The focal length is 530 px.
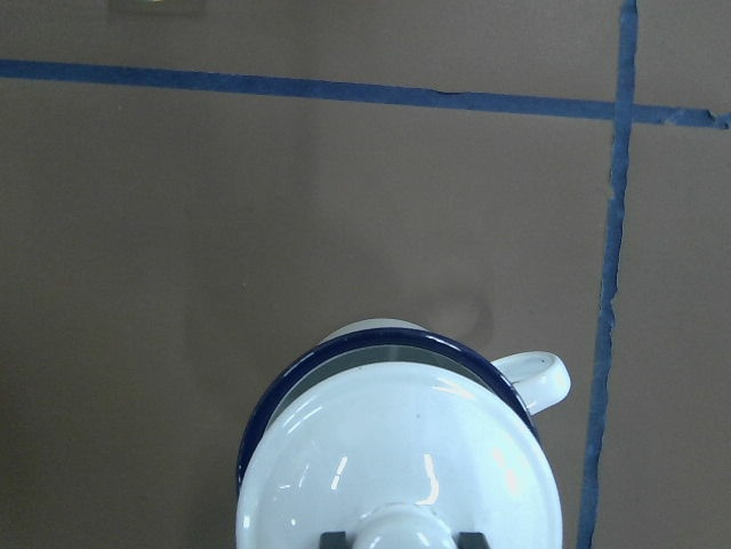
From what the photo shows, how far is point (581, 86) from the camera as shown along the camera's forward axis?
287 mm

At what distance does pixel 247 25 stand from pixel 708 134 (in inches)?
10.15

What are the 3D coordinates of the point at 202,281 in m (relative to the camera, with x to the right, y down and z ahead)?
(-0.089, 0.003, 0.291)

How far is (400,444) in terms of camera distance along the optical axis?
0.497 feet

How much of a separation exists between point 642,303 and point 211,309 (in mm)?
237

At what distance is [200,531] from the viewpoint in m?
0.296

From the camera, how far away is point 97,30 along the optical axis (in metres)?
0.286

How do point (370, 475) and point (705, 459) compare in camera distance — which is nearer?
point (370, 475)

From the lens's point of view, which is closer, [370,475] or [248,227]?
[370,475]

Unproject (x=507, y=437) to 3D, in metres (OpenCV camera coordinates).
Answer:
(0.043, 0.048, 0.159)

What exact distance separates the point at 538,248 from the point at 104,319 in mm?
241

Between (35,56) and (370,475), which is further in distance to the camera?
(35,56)

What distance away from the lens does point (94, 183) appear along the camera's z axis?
0.288m

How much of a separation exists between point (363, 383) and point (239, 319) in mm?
150

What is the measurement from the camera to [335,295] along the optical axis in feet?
0.957

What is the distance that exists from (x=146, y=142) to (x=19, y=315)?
0.386 feet

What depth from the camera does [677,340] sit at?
293 millimetres

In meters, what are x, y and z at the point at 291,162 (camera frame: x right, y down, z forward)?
(-0.040, -0.062, 0.289)

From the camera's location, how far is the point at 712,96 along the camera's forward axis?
0.287m

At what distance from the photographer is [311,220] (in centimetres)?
29.0

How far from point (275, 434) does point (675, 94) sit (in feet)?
0.903
